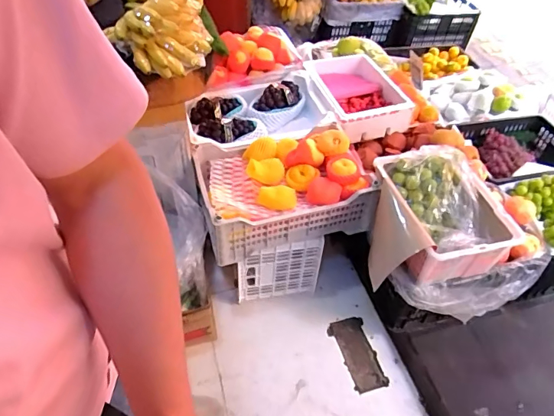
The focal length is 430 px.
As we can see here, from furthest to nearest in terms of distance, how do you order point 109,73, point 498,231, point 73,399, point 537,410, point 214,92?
point 214,92
point 537,410
point 498,231
point 73,399
point 109,73

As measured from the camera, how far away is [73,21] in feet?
0.834

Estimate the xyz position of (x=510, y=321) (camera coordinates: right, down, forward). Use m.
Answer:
(0.833, 0.406, 1.550)

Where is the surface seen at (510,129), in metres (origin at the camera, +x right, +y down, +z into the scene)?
(1.039, -0.348, 1.927)

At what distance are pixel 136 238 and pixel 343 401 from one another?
4.134ft

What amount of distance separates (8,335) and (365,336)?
142.7 centimetres

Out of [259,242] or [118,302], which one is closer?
[118,302]

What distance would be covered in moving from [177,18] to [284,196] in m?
0.582

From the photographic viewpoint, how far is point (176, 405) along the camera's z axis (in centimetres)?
33.6

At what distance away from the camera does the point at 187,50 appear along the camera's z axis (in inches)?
40.74

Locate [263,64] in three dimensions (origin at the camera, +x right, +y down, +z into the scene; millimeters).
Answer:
(-57, -606, 1833)

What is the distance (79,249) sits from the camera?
0.347 m

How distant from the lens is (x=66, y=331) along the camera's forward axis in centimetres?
33.2

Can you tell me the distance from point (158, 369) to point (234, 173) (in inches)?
45.78

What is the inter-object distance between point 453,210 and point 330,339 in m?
0.626

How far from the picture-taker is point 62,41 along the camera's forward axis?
25.4 centimetres

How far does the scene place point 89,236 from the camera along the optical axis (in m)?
0.340

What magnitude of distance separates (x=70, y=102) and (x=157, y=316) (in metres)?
0.174

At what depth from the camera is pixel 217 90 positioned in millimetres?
1765

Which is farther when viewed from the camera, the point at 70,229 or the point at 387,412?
the point at 387,412

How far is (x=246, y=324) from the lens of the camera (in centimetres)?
159.2

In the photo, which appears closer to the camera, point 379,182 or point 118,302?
point 118,302

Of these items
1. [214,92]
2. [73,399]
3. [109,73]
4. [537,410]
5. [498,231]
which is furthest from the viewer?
[214,92]
